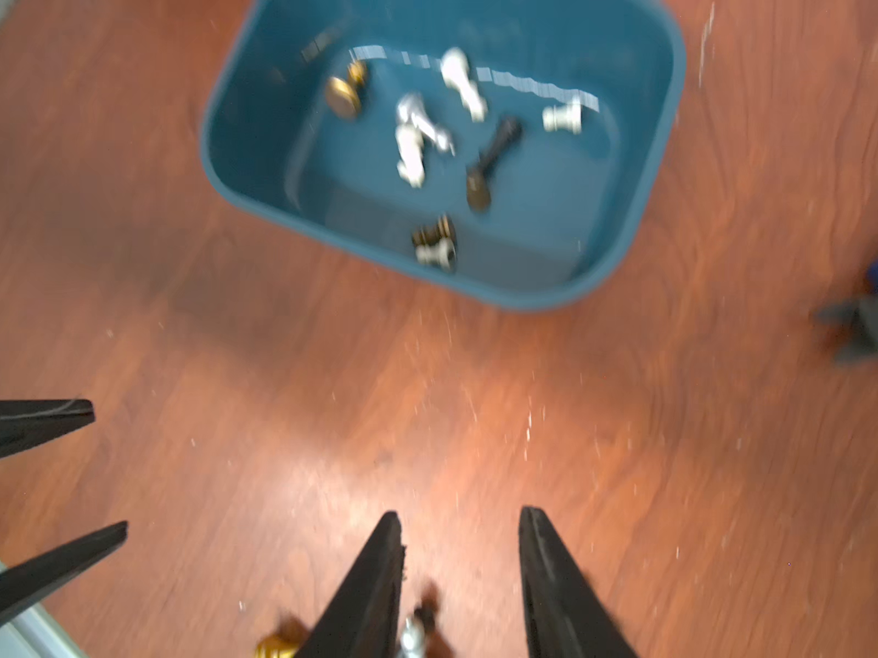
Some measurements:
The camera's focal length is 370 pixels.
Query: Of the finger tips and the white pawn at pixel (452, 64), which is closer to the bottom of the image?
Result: the finger tips
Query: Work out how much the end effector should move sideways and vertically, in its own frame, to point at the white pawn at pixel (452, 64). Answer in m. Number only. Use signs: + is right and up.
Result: (-0.012, 0.123)
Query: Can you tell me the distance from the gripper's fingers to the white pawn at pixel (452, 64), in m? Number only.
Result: 0.261
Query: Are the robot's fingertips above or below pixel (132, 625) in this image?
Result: above
